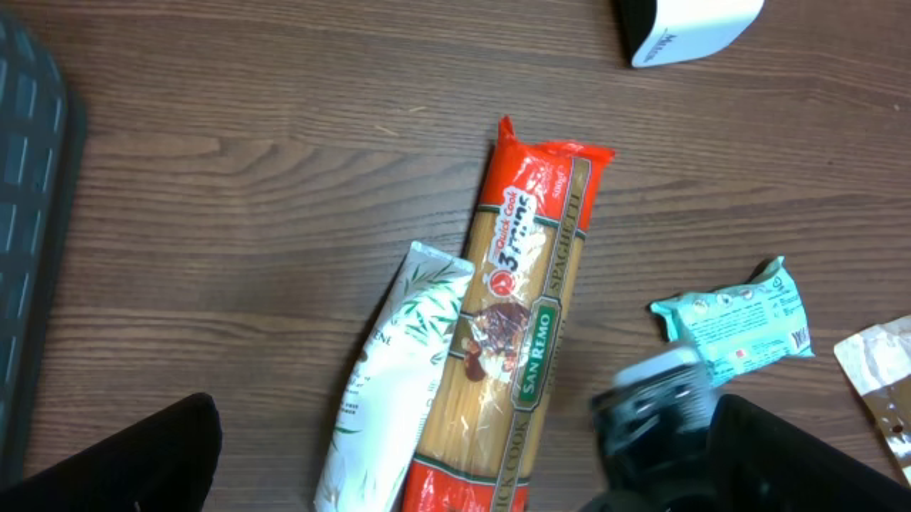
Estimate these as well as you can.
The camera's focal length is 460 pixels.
State whether the teal packet appears left or right of the gripper.
Answer:
right
If the hand keeps moving straight where it points, how far until the fingertips are level with the teal packet?
Answer:
22.4 cm
